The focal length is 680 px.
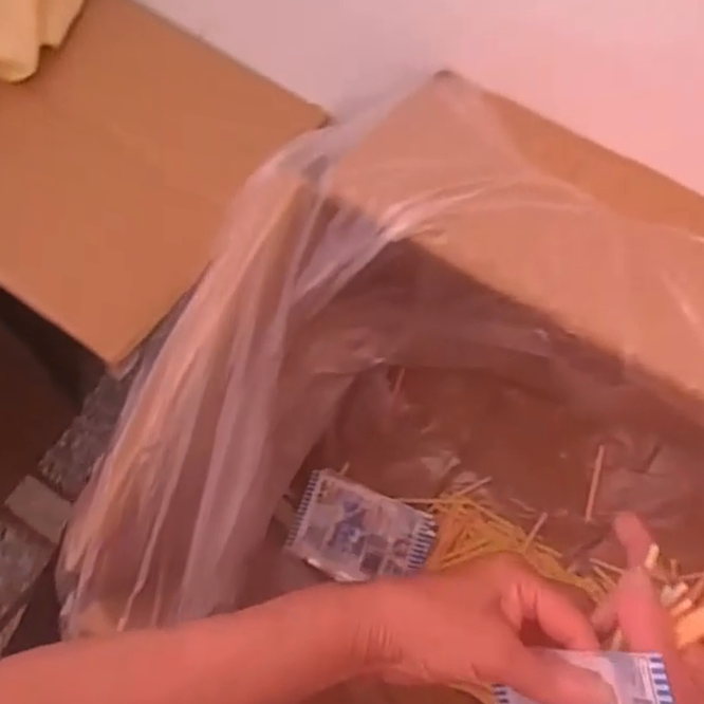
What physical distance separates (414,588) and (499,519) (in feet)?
0.801

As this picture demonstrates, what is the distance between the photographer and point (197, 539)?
0.356 metres

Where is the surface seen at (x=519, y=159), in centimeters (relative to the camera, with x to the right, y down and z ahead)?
(8.7, -10.0, 35.2)

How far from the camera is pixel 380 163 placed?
1.093 ft

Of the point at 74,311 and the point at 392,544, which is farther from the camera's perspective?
the point at 392,544

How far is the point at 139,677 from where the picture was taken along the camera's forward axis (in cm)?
29.4

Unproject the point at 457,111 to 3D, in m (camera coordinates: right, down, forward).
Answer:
(0.057, -0.130, 0.367)

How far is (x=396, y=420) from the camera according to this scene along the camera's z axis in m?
0.571

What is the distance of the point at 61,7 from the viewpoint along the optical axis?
0.492 meters

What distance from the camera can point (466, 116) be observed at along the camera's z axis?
1.194 feet

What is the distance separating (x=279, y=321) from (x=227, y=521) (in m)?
0.113

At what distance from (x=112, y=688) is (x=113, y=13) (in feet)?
1.519

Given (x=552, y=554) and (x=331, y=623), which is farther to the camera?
(x=552, y=554)

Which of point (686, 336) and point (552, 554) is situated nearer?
point (686, 336)

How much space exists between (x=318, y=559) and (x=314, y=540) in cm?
1.5

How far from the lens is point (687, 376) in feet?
0.978

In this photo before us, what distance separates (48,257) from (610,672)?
0.405m

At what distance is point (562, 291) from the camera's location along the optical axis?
0.306 metres

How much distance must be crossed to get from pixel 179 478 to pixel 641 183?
0.291 metres

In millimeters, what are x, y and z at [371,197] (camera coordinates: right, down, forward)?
(9, -74, 327)

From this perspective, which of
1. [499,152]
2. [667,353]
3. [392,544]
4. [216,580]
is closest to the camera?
[667,353]

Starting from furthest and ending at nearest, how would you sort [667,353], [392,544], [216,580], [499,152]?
[392,544], [216,580], [499,152], [667,353]

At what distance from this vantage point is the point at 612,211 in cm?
34.0
